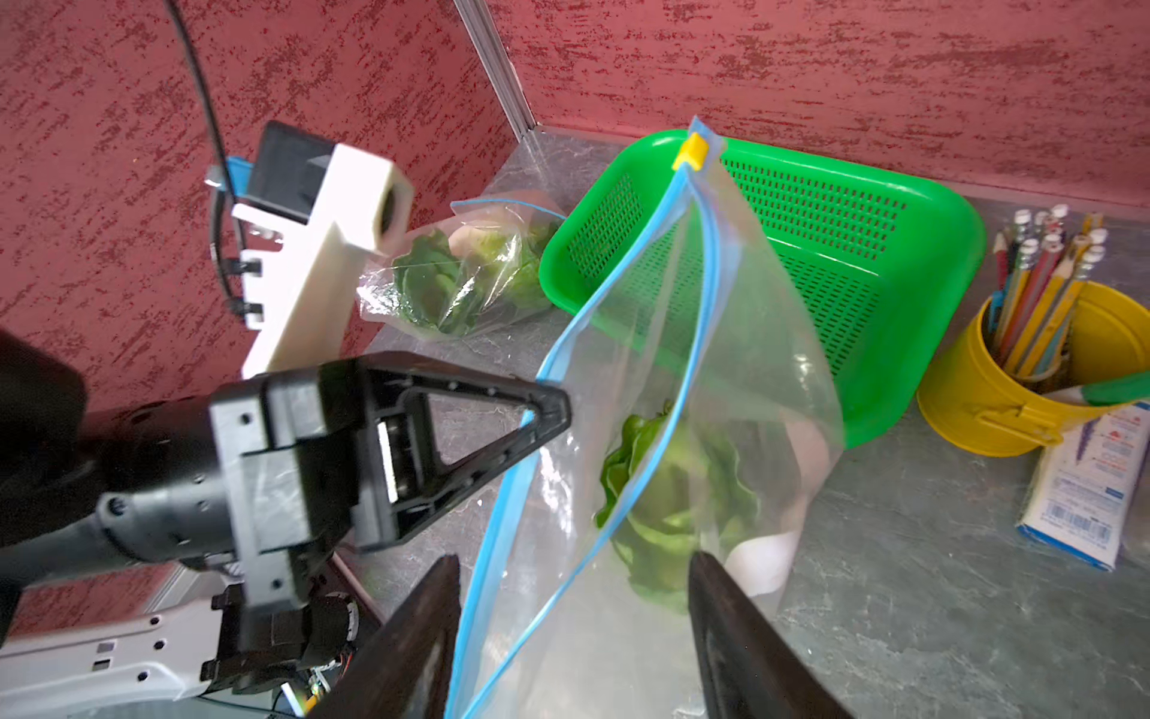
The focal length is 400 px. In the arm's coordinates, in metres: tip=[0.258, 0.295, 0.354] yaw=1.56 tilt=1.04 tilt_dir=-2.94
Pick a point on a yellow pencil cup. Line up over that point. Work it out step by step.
Yellow pencil cup: at (1000, 420)
Spot straight below the gripper: (695, 606)
Gap right in the picture ≈ 0.240 m
Gap up in the picture ≈ 0.111 m
Picture right, in the arm's axes = (cos(yaw), sin(yaw)) = (cos(1.56), sin(1.56)) = (0.011, 1.000)
Picture up, in the arm's axes = (-sin(yaw), cos(yaw)) = (-1.000, 0.011)
Move = gap right · picture right + gap up · picture up = 0.240 · (0.011, 1.000) + 0.111 · (-1.000, 0.011) = (-0.108, 0.241) m
New position = tip + move = (0.258, 0.295) + (-0.108, 0.241) = (0.150, 0.536) m
Distance to move = √((-0.108)² + 0.241²) = 0.264 m
Lined up to begin with (within 0.02 m)? 0.264 ≥ 0.02, so no
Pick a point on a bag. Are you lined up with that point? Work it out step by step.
Bag: at (457, 283)
Spot straight below the gripper: (695, 606)
Gap right in the picture ≈ -0.212 m
Gap up in the picture ≈ 0.299 m
Picture right, in the arm's axes = (cos(yaw), sin(yaw)) = (cos(1.56), sin(1.56)) = (0.011, 1.000)
Picture up, in the arm's axes = (-sin(yaw), cos(yaw)) = (-1.000, 0.011)
Move = gap right · picture right + gap up · picture up = -0.212 · (0.011, 1.000) + 0.299 · (-1.000, 0.011) = (-0.301, -0.209) m
New position = tip + move = (0.258, 0.295) + (-0.301, -0.209) = (-0.043, 0.086) m
Distance to move = √((-0.301)² + (-0.209)²) = 0.366 m
Lined up (within 0.02 m)? 0.366 ≥ 0.02, so no
